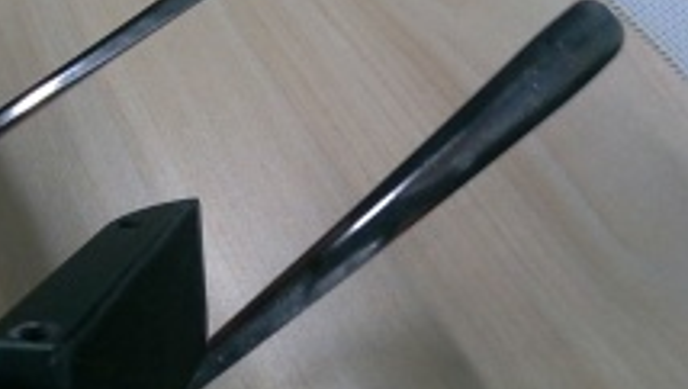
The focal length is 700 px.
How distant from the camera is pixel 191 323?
0.309ft

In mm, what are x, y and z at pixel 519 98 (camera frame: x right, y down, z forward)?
(24, -13, 92)

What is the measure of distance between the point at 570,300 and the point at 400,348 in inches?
1.45

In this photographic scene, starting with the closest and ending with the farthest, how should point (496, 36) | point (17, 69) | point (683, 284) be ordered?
point (683, 284)
point (496, 36)
point (17, 69)

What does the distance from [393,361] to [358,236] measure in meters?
0.052

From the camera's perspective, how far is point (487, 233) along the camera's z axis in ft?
0.492

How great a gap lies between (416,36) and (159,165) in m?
0.070

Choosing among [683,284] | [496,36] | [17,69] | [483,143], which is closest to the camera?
[483,143]

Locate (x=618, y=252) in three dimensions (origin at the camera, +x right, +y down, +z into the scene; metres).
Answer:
(0.057, 0.012, 0.142)

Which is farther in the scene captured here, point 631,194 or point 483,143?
point 631,194

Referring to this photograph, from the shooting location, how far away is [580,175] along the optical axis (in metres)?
0.149

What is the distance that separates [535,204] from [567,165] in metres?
0.011

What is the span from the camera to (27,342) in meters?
0.064

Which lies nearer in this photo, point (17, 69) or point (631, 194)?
point (631, 194)

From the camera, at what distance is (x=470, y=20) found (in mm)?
167

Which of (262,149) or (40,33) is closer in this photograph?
(262,149)

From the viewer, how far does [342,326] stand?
15.1 cm

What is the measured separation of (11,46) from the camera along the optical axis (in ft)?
0.654

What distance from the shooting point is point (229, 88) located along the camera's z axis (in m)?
0.178

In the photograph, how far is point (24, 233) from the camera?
0.586 feet

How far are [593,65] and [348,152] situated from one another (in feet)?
0.265

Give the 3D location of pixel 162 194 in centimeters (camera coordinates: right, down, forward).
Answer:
(-4.3, 0.0, 17.3)

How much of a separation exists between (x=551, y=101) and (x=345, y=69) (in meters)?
0.086
